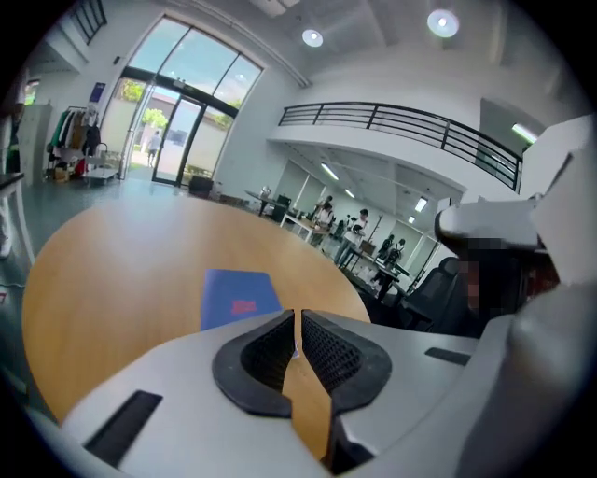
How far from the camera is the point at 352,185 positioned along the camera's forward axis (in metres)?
5.01

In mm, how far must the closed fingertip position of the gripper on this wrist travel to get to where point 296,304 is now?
190

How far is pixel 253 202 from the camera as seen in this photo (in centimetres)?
440.4

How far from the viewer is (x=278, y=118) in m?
3.37

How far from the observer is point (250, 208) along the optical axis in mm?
4351

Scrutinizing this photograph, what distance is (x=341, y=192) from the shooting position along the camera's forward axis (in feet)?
18.91

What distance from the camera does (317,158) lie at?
4.18 meters

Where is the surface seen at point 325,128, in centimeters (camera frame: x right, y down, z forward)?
(60.1, -242.9, 249.4)

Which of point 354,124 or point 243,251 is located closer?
point 243,251

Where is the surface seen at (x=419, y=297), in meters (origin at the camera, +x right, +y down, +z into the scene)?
(0.843, 0.380, 0.754)

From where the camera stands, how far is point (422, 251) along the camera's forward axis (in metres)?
4.54

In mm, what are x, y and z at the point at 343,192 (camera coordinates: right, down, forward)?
(2021, -2137, 5729)

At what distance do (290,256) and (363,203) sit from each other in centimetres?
583.4

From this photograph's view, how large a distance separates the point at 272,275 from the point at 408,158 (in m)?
2.65

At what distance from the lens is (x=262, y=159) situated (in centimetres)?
386.9

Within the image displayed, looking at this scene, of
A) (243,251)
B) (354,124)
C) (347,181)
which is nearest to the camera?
(243,251)

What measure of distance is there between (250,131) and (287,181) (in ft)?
7.28

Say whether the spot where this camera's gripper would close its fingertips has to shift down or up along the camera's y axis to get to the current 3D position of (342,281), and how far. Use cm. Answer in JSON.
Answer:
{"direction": "down", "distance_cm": 8.7}

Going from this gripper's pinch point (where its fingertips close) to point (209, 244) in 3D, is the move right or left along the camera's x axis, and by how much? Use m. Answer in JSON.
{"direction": "left", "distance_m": 0.236}

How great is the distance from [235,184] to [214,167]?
0.76 metres

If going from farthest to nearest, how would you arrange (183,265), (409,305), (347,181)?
(347,181), (409,305), (183,265)

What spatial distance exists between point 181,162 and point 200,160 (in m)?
0.48

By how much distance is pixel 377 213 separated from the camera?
5511 millimetres

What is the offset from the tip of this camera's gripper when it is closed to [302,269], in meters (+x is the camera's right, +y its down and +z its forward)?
(0.010, 0.033, 0.331)

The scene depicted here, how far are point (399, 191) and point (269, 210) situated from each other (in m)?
4.18

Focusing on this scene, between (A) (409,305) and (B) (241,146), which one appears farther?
(B) (241,146)
